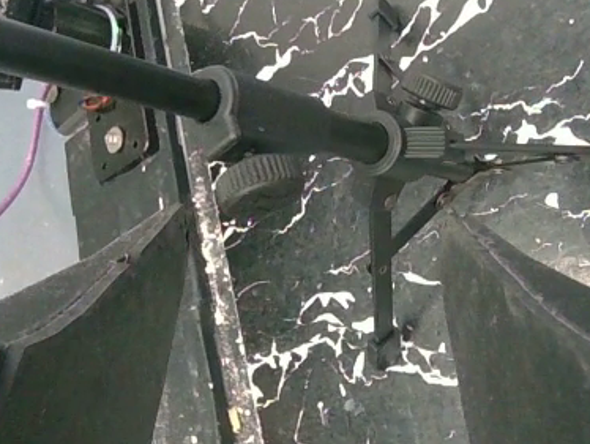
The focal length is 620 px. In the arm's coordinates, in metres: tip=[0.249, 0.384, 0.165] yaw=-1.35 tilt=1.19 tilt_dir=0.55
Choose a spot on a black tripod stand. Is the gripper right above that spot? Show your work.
Black tripod stand: pixel (406, 142)
Spot straight below the gripper: (531, 246)
Offset right in the picture: about -0.003 m
Offset up in the picture: about 0.028 m
Picture right, in the arm's axes = (cos(yaw), sin(yaw)) = (cos(-1.35), sin(-1.35)) = (0.219, -0.976)
Picture up, in the arm's axes = (-sin(yaw), cos(yaw)) = (0.976, 0.219)
Move = offset right * picture right + offset up * picture up = -0.003 * (0.219, -0.976) + 0.028 * (0.976, 0.219) = (0.027, 0.009) m
Target = tip + move = (0.249, 0.384) + (0.027, 0.009) = (0.276, 0.393) m
Distance to move = sqrt(0.027^2 + 0.009^2) = 0.028 m
Lined up (within 0.02 m)? 0.028 >= 0.02, so no
